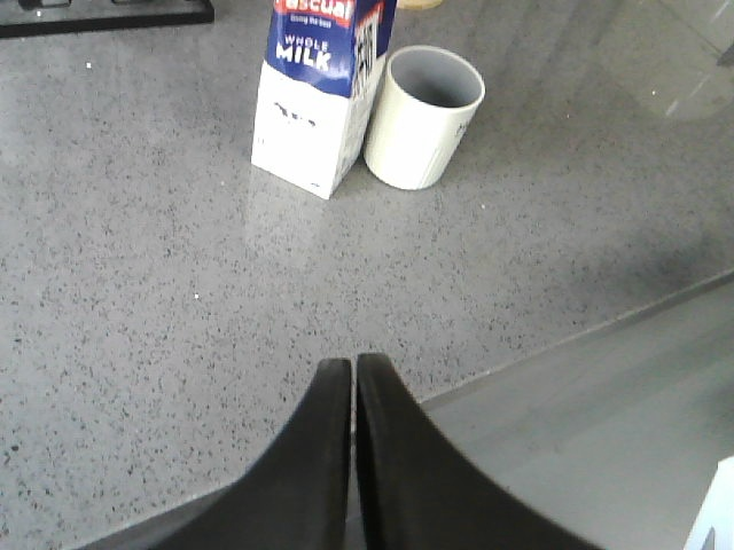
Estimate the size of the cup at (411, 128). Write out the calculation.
True span ≈ 12.1 cm
Edges: (385, 181), (449, 52)
Apparent span = √((449 - 385)² + (181 - 52)²) = 144 px
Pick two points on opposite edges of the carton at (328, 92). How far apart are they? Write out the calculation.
True span ≈ 8.4 cm
Edges: (260, 80), (371, 101)
Apparent span = √((371 - 260)² + (101 - 80)²) = 113 px
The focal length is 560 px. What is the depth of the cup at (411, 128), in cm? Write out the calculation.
Distance = focal length × true span / apparent span = 560 × 12.1 / 144 = 47.1 cm
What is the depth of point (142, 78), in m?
0.511
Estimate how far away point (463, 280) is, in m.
0.462
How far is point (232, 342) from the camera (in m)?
0.381
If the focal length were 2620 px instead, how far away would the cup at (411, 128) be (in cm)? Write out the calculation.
Distance = focal length × true span / apparent span = 2620 × 12.1 / 144 = 220.2 cm
